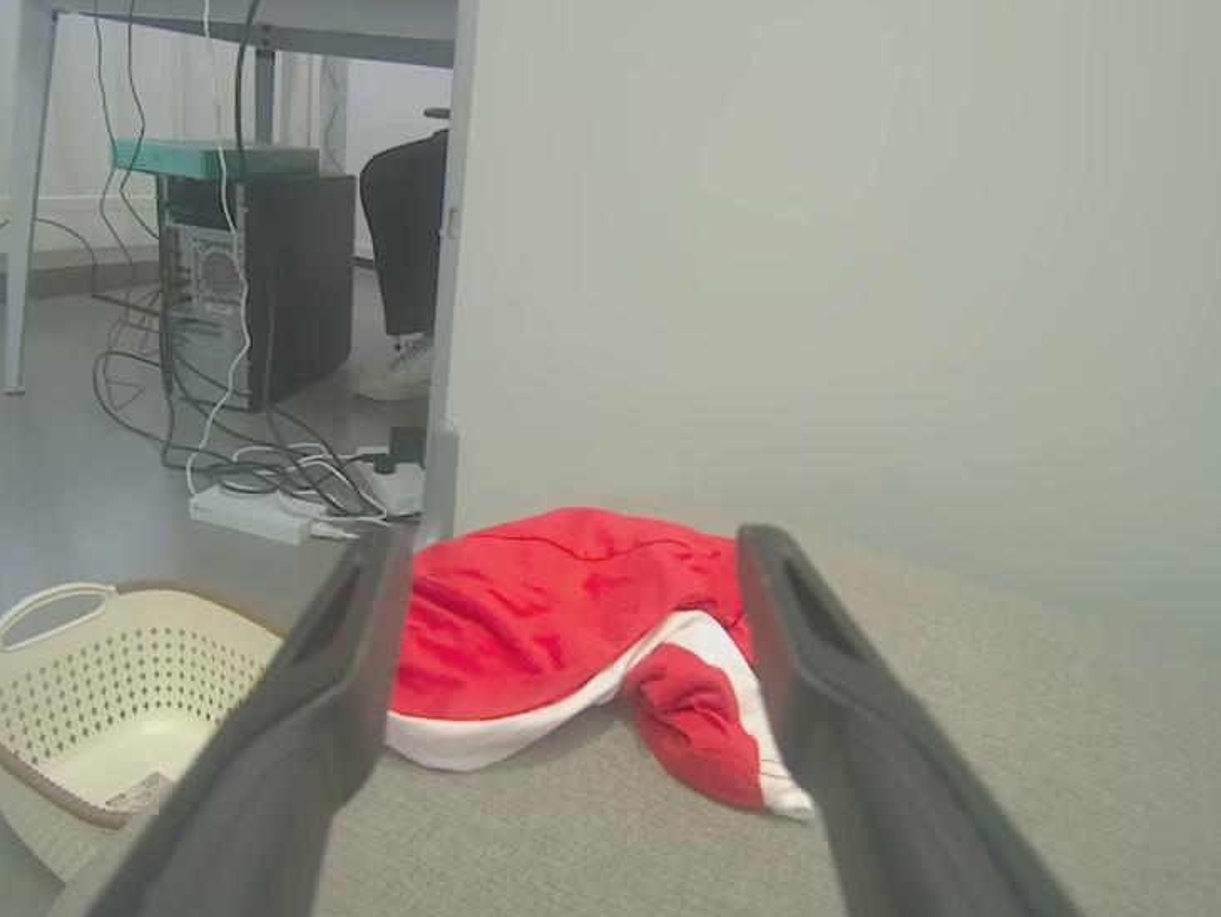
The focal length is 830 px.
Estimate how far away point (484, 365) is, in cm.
101.1
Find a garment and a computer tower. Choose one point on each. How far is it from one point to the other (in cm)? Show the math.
Garment: at (576, 606), depth ≈ 38.7 cm
Computer tower: at (263, 288), depth ≈ 160.1 cm
Offset across the image ≈ 76.9 cm
Depth offset = 160.1 - 38.7 = 121.4 cm
Distance = sqrt(offset across the image^2 + depth offset^2) = sqrt(76.9^2 + 121.4^2) = 143.7 cm
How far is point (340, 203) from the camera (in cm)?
194.0
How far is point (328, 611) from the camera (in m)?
0.09
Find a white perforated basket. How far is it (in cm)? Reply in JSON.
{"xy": [92, 701], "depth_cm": 79.9}
